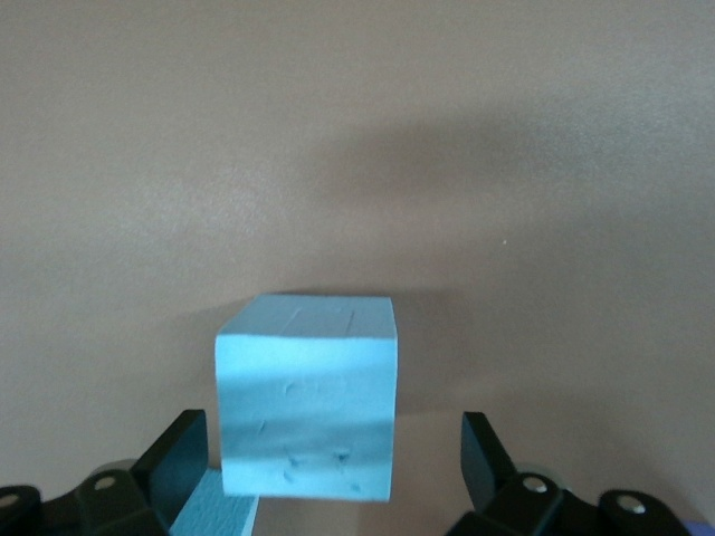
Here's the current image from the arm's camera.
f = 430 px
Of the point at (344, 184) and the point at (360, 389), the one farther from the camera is the point at (344, 184).
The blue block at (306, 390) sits 5.6 inches from the camera.
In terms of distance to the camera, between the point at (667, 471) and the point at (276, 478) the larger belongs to the point at (667, 471).
